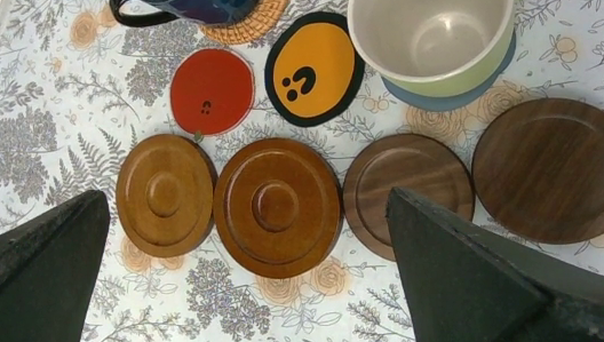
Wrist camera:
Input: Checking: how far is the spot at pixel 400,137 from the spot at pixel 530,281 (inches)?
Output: Straight line: 11.0 inches.
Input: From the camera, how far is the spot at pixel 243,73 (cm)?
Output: I'd estimate 41.3 centimetres.
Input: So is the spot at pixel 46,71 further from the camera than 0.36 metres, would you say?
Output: Yes
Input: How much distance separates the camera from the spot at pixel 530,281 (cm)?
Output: 8.2 centimetres.
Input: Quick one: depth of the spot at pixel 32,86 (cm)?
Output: Maybe 52.1 centimetres.
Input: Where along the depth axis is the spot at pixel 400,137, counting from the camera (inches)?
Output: Around 14.1 inches.
